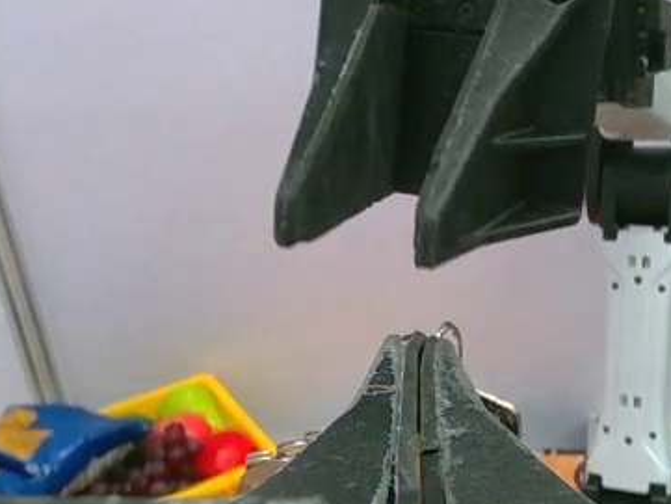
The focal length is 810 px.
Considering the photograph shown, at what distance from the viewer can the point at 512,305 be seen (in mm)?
907

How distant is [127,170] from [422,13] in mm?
815

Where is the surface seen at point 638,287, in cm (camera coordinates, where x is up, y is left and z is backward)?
(-2.6, -22.2, -56.9)

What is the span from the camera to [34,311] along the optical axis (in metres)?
1.116

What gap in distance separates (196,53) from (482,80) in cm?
77.8

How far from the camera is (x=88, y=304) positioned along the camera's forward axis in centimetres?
109.2

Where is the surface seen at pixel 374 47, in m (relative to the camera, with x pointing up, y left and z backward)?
(0.053, -0.011, -0.210)

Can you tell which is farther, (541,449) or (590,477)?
(541,449)

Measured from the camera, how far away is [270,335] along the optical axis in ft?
3.353

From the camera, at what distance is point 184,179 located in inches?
38.66

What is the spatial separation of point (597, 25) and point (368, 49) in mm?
61

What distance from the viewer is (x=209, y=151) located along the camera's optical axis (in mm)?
958

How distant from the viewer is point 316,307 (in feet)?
3.242

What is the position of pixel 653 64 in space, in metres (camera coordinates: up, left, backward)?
(0.083, -0.141, -0.343)

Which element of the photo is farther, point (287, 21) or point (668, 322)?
point (287, 21)

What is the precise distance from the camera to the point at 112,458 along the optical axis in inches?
35.47

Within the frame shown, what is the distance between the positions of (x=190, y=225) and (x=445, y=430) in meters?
0.926

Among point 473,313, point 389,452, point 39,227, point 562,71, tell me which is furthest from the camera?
point 39,227

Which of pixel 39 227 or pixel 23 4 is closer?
pixel 23 4

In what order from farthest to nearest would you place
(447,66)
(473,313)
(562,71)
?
(473,313) → (447,66) → (562,71)

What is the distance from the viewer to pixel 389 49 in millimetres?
221

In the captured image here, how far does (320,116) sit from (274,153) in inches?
29.46

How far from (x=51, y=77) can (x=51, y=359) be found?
1.280 feet
